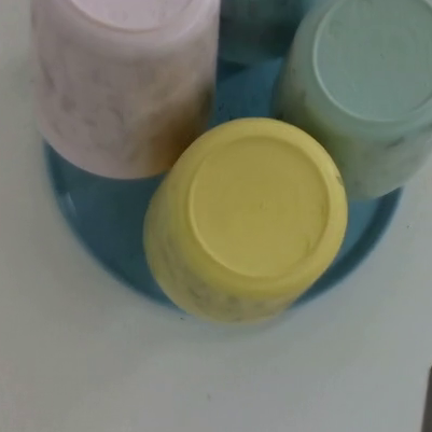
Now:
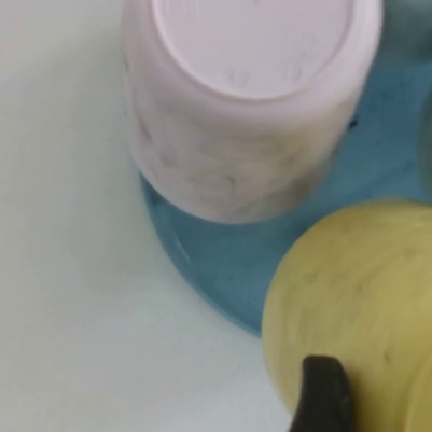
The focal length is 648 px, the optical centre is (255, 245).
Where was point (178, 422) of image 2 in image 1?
[95, 402]
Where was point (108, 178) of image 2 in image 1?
[22, 181]
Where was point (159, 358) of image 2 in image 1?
[76, 342]
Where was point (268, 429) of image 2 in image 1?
[181, 401]
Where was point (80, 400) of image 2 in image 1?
[0, 388]
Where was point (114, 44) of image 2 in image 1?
[25, 66]
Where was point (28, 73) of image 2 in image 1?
out of view
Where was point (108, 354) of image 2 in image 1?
[26, 342]
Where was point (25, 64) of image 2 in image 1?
out of view
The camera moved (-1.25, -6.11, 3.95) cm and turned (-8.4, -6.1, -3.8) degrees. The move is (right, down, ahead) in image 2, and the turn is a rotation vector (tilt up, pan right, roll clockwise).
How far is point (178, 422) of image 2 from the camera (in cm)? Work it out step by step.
Match in image 1: (95, 402)
Lens distortion: small
With the camera's turn undone = (95, 402) rotated by (8.4, 6.1, 3.8) degrees = (163, 294)
Disparity in y = 294 - 422 = -128 px
Pixels from centre = 294 - 245 = 49 px
Depth = (focal length * move down - pixels from centre * move ahead) / disparity = (648 * (-6.11) - 49 * 3.95) / (-128) = (-3959.28 - 193.55) / (-128) = -4152.83 / (-128) = 32.4 cm
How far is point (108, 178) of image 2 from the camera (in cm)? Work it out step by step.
Match in image 1: (22, 181)
Lens distortion: small
With the camera's turn undone = (22, 181) rotated by (8.4, 6.1, 3.8) degrees = (100, 73)
Disparity in y = 73 - 178 = -105 px
Pixels from centre = 73 - 245 = -172 px
Depth = (focal length * move down - pixels from centre * move ahead) / disparity = (648 * (-6.11) - (-172) * 3.95) / (-105) = (-3959.28 - (-679.4)) / (-105) = -3279.88 / (-105) = 31.2 cm
